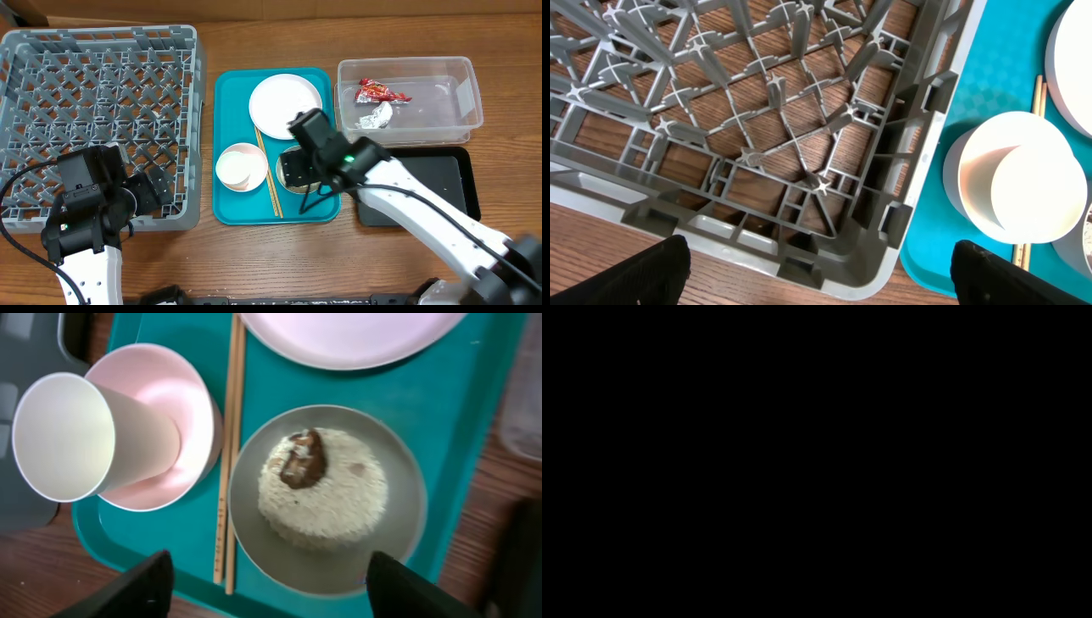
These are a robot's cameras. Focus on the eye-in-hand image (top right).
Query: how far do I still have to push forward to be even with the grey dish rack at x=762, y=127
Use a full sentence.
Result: Along where the gripper points, the separation between its tips and the grey dish rack at x=762, y=127 is 0.177m.
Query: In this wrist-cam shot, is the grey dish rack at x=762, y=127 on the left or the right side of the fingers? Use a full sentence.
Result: With the gripper as reference, the grey dish rack at x=762, y=127 sits to the left.
